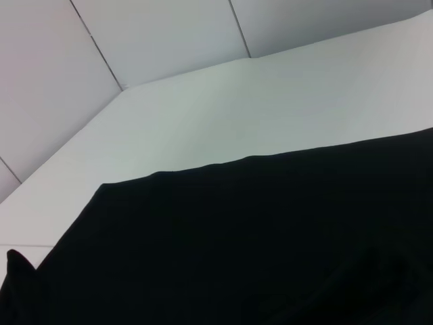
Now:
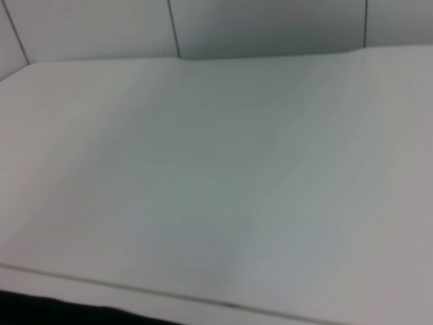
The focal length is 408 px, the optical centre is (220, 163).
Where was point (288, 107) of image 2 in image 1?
[358, 82]
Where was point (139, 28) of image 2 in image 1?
[210, 38]
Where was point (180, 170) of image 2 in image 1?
[262, 156]
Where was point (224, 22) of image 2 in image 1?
[286, 15]
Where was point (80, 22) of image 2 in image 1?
[159, 45]
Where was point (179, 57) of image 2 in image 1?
[250, 56]
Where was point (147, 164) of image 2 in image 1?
[233, 155]
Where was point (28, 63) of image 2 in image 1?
[121, 89]
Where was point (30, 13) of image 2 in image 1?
[117, 45]
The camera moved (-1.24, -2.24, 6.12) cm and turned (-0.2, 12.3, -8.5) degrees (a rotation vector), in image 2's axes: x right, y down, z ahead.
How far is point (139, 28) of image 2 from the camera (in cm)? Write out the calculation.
Match in image 1: (210, 38)
Lens distortion: small
Corrected for the turn = (210, 38) rotated by (0.2, -12.3, 8.5) degrees = (140, 27)
Shift in x = 140 − 139 = 1 px, too small to triangulate
Depth ≈ 86.4 cm
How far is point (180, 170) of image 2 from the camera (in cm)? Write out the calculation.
Match in image 1: (262, 156)
Lens distortion: small
Corrected for the turn = (262, 156) rotated by (0.2, -12.3, 8.5) degrees = (175, 154)
Shift in y = 154 − 170 = -16 px
Pixels from centre = 154 − 163 = -9 px
Depth = (focal length × move down − pixels from centre × move ahead) / shift = (408 × (-2.24) − (-9) × 6.12) / (-16) = (-913.92 − (-55.08)) / (-16) = -858.84 / (-16) = 53.7 cm
